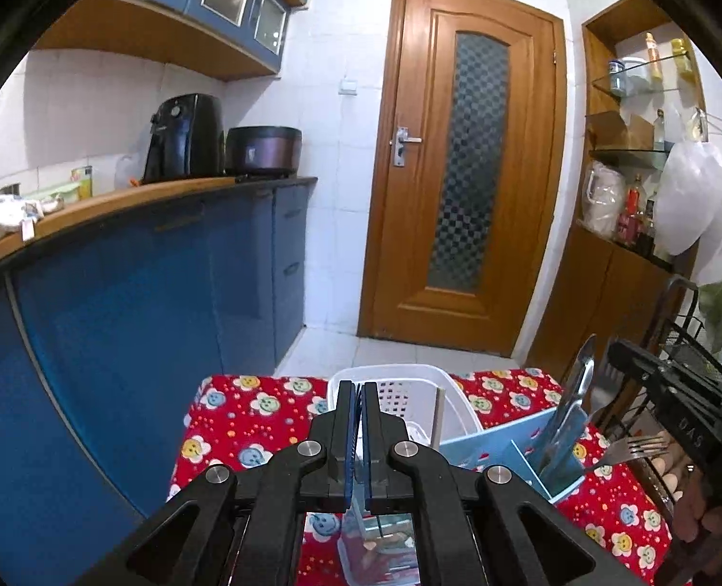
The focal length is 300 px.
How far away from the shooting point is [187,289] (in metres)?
0.572

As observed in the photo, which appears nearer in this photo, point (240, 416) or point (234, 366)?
point (240, 416)

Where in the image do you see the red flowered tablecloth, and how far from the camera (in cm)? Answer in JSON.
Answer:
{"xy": [241, 416], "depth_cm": 32.4}

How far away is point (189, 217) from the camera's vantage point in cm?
53.5

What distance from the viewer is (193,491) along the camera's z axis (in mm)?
52

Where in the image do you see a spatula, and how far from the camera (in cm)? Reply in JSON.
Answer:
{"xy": [575, 392], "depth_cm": 17.5}

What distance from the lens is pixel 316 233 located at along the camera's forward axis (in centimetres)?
140.3

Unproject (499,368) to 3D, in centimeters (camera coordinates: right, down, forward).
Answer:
(72.6, 38.6, 139.4)

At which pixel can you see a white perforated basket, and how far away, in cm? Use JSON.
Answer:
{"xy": [404, 392], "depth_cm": 32.2}

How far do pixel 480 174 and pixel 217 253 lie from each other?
1112 mm

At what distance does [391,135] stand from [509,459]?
1277mm

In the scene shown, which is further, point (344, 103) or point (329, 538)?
point (344, 103)

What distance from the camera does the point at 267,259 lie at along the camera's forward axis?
3.261 feet

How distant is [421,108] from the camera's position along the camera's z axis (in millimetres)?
1090

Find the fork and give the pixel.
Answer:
(630, 449)

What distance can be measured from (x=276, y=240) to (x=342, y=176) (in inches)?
18.48

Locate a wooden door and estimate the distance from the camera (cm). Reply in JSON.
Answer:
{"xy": [467, 176], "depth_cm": 119.0}

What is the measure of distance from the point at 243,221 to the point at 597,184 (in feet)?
4.348

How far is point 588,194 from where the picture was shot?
909 mm

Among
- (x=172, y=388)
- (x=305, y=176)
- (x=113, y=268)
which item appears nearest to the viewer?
(x=113, y=268)

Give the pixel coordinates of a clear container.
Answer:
[383, 555]

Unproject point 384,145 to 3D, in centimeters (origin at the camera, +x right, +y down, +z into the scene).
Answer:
(10.3, -64.7, 118.2)

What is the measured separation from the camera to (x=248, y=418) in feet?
1.060
